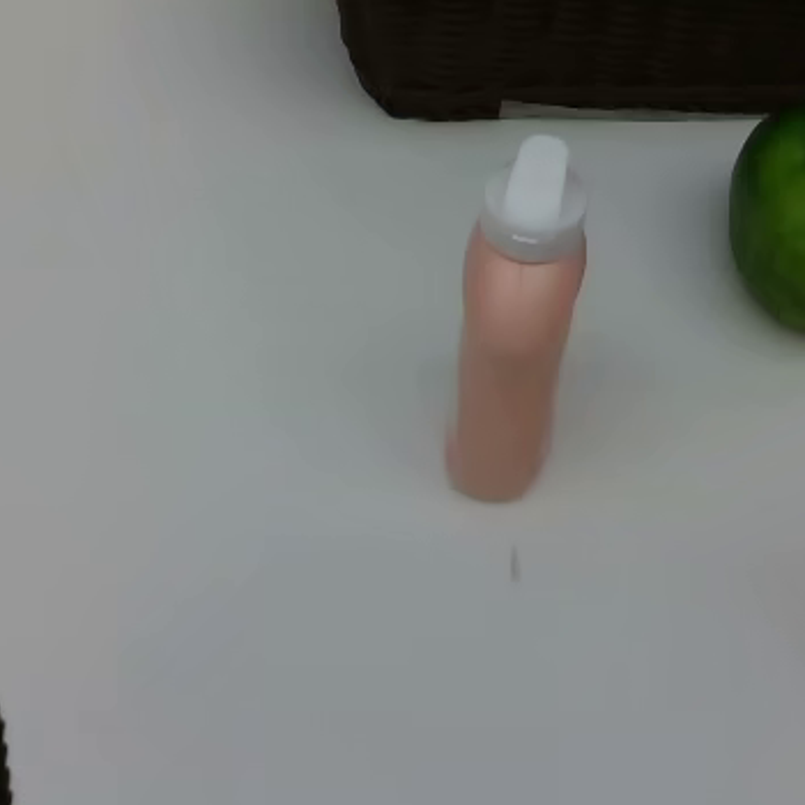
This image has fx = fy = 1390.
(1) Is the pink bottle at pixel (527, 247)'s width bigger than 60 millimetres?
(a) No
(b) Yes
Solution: (a)
